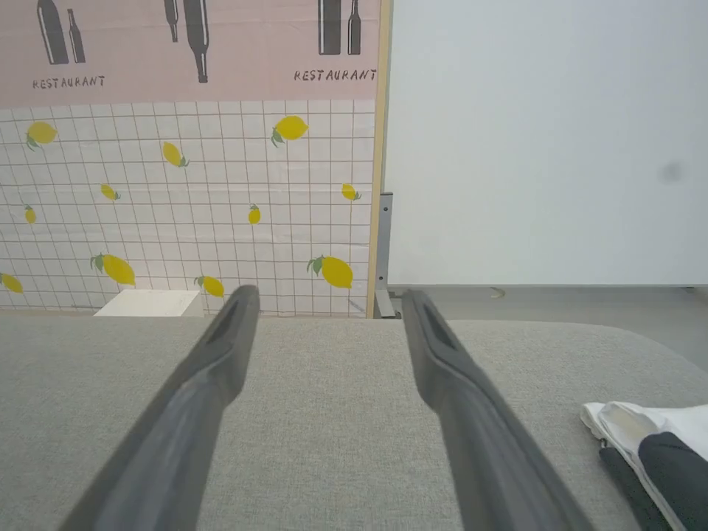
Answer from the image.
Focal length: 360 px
- which nearer point (403,258) vs point (118,56): Point (118,56)
- 3D dist point (160,356) to point (125,192): 0.660 m
- point (118,56) / point (630,220) distance: 1.397 m
